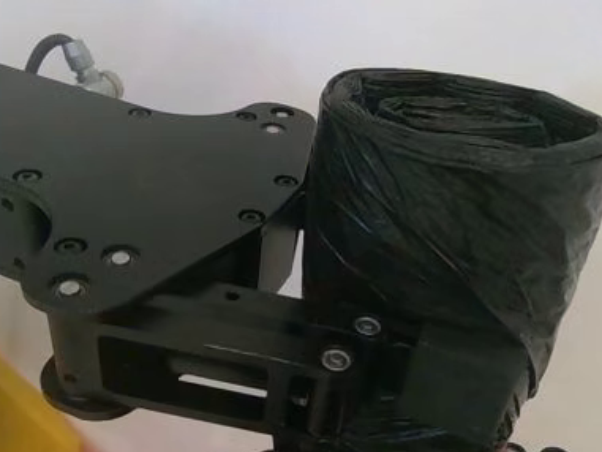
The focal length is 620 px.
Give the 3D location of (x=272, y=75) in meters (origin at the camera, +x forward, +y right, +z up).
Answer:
(0.277, -0.012, 0.065)

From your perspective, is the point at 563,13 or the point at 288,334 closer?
the point at 288,334

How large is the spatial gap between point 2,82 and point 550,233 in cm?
12.5

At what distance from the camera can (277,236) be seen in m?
0.13

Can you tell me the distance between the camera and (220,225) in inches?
4.59

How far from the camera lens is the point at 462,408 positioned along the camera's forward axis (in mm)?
105

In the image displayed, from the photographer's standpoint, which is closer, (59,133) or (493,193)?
(493,193)

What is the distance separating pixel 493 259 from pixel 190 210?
0.06 meters

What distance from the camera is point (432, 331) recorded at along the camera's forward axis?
104 millimetres

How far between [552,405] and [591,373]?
0.02m

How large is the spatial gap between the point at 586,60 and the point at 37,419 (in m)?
0.38

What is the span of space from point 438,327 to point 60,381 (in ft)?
0.21

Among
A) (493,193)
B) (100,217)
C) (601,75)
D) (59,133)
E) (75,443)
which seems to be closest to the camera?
(493,193)

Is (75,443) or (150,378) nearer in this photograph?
(150,378)

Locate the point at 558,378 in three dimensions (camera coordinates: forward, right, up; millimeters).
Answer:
(229, 99, -59)

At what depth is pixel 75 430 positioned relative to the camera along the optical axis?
1.335 feet

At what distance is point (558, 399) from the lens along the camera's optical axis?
9.06 inches

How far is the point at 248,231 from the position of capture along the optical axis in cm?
11.7

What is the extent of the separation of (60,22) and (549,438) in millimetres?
315

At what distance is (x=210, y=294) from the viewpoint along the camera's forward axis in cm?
11.9

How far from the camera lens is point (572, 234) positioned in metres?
0.10

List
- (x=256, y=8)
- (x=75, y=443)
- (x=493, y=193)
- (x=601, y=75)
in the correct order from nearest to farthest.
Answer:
(x=493, y=193) < (x=601, y=75) < (x=256, y=8) < (x=75, y=443)

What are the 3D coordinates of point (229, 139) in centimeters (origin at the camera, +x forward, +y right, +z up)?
(14.5, -1.6, 1.9)
